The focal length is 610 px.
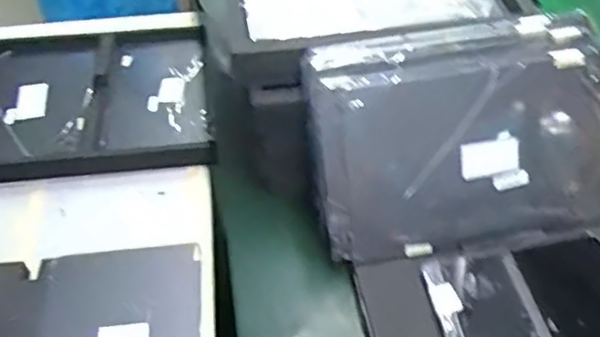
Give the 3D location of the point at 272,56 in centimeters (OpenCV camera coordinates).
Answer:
(-2.4, -9.9, 53.9)

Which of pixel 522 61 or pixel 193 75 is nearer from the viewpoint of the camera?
pixel 522 61

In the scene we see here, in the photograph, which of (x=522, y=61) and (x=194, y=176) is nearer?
(x=522, y=61)

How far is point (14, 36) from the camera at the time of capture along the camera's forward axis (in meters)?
1.00

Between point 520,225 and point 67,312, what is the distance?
0.48 meters

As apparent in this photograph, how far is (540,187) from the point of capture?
55.0 cm

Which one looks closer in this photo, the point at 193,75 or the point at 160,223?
the point at 160,223

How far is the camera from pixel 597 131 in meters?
0.53

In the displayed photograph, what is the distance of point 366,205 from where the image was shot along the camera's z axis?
0.55 metres

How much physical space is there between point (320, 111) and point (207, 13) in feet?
1.55

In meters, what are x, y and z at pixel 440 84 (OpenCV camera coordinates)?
(0.119, -0.071, 0.514)

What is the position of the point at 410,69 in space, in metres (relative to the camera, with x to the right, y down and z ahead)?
(0.093, -0.083, 0.511)

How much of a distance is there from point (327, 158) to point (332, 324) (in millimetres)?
150

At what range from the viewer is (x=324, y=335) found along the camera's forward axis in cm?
54.4

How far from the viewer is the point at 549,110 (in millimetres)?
525

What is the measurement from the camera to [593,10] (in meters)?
0.99

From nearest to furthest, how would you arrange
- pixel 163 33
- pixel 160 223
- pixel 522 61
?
1. pixel 522 61
2. pixel 160 223
3. pixel 163 33

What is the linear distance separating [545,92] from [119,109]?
1.961 ft

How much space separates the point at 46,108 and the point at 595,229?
76.7cm

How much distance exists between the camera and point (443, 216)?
21.87 inches

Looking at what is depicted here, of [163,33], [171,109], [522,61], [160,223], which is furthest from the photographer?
[163,33]

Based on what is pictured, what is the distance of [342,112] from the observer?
512mm

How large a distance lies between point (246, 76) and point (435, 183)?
194 mm
